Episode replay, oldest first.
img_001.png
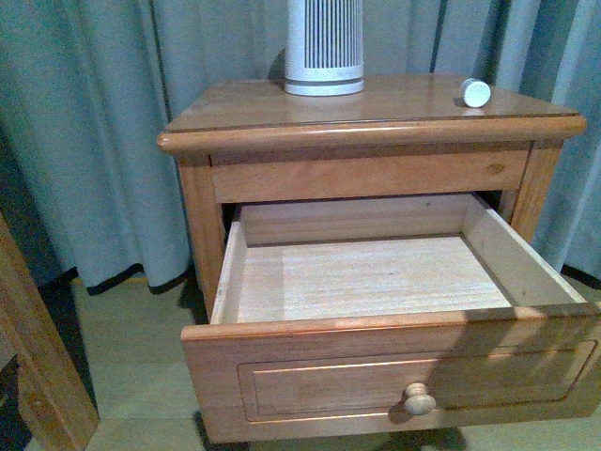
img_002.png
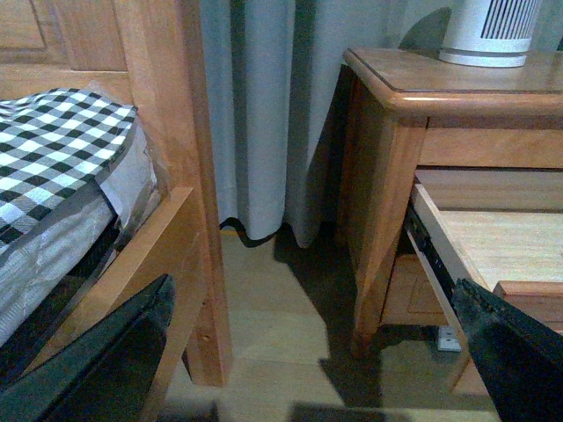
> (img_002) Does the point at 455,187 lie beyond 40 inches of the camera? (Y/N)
N
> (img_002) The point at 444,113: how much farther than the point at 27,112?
approximately 3.9 inches
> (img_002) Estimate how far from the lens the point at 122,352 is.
approximately 3.0 inches
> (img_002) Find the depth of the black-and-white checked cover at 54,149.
approximately 10.2 inches
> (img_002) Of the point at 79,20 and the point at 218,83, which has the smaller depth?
the point at 79,20
